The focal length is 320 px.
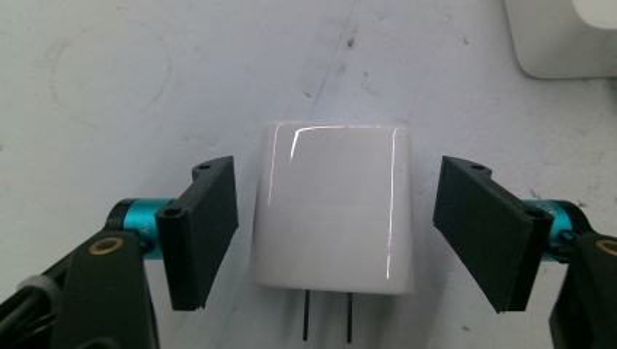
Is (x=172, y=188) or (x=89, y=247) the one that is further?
(x=172, y=188)

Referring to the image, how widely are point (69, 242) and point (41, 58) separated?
0.081 m

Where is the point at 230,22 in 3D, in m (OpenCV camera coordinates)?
(-0.034, -0.066, 0.137)

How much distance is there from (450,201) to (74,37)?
165 mm

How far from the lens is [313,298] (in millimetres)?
111

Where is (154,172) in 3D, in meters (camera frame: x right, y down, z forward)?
(-0.060, -0.001, 0.122)

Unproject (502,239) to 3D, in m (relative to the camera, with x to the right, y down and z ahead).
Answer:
(0.043, 0.014, 0.070)

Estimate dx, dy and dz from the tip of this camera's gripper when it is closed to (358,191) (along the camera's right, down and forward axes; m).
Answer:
(0.005, -0.003, -0.023)

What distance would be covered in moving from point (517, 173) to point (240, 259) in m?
0.109

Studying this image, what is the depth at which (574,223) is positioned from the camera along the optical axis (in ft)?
0.230

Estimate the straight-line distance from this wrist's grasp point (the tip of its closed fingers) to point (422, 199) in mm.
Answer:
33

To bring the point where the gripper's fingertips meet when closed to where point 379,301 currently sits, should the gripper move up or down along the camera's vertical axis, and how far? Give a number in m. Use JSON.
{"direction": "down", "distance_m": 0.037}

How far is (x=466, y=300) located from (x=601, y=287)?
0.062 m

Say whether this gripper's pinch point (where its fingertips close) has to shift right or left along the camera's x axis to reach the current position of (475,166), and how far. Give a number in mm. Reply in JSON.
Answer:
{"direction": "right", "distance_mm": 37}

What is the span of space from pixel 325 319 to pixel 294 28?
0.383 ft

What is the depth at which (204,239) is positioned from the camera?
0.075 metres

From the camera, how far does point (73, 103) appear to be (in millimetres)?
130

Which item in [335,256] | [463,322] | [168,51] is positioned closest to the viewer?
[335,256]

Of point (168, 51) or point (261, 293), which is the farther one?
point (168, 51)

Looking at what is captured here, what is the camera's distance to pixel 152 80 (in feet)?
0.431

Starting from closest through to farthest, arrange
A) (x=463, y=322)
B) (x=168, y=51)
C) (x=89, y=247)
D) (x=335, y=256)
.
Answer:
(x=89, y=247) → (x=335, y=256) → (x=463, y=322) → (x=168, y=51)

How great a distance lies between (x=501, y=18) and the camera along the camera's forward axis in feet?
0.442

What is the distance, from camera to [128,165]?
123mm

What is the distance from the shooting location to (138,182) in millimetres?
121

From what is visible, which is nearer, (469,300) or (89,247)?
(89,247)

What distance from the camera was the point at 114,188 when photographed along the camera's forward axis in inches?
4.77

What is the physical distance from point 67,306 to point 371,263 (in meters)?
0.066
